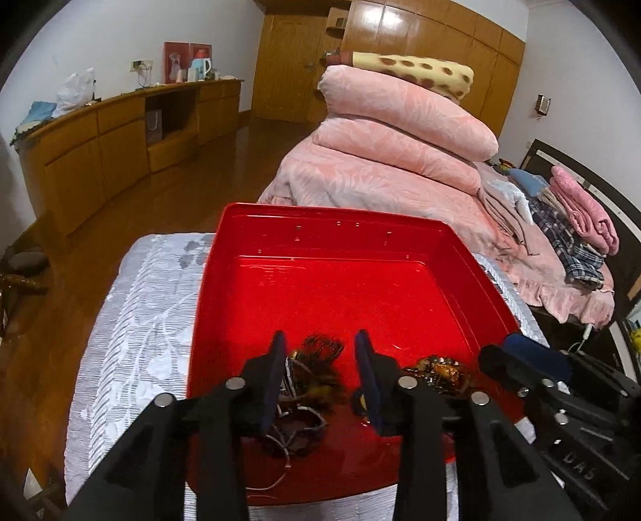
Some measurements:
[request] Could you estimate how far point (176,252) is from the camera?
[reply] 0.25 meters
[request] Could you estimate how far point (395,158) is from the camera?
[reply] 0.73 meters
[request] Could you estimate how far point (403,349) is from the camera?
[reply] 0.21 meters
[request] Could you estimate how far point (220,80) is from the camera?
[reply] 1.55 meters
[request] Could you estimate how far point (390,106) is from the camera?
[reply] 0.61 meters
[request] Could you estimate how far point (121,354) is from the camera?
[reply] 0.15 meters
